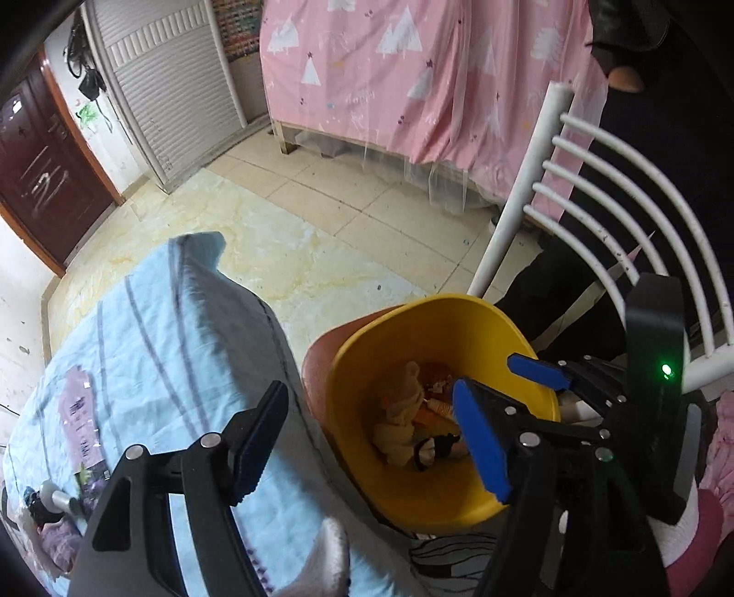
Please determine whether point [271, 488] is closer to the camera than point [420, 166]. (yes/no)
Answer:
yes
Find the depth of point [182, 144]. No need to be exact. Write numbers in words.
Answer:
one hundred thirty-one centimetres
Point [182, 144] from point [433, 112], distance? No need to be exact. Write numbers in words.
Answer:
one hundred sixty centimetres
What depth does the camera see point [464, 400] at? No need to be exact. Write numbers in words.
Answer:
ten centimetres
